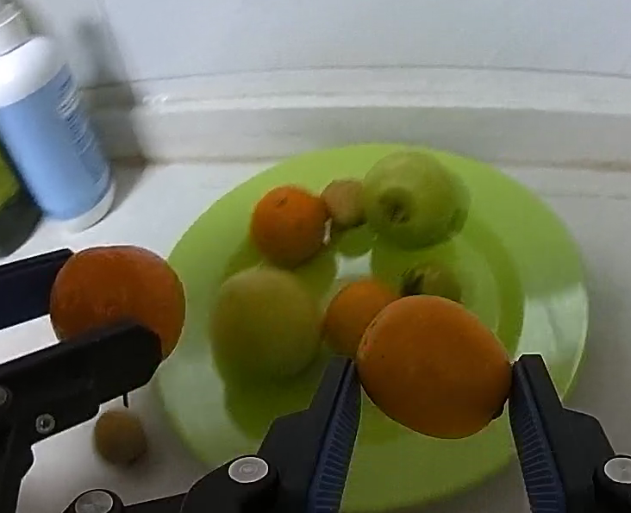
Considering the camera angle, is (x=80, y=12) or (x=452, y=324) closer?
(x=452, y=324)

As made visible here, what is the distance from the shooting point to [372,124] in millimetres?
338

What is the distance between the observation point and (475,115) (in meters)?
0.31

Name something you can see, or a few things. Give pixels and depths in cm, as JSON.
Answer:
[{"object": "pale green fruit", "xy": [265, 330], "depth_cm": 22.5}, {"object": "smooth orange", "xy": [434, 365], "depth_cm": 10.8}]

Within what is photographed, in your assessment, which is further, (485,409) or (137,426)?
(137,426)

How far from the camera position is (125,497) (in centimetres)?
22.7

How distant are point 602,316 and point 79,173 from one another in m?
0.33

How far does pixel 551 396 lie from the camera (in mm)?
96

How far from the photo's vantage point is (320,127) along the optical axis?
348 millimetres

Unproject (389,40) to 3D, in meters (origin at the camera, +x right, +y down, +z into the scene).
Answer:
(0.042, -0.132, 0.306)

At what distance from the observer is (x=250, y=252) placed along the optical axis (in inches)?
11.98

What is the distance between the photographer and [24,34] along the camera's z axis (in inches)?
10.96

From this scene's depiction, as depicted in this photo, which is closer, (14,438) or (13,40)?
(14,438)

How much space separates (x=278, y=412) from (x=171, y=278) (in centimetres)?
11.2

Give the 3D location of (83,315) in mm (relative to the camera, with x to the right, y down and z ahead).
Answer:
(-65, 17, 137)

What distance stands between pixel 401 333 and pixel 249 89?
0.28m

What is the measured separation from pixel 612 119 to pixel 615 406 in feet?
0.60

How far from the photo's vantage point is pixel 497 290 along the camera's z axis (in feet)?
0.84
